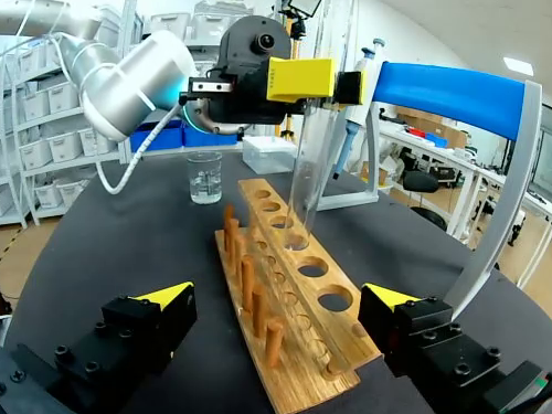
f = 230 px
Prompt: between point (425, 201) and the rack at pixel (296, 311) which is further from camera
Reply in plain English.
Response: Looks like point (425, 201).

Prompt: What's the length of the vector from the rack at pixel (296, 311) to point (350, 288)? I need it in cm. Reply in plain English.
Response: Best guess: 8.3cm.

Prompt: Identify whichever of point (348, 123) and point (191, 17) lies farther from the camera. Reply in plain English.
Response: I'd go with point (191, 17).

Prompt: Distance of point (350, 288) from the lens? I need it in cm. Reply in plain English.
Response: Estimated at 13.5cm.

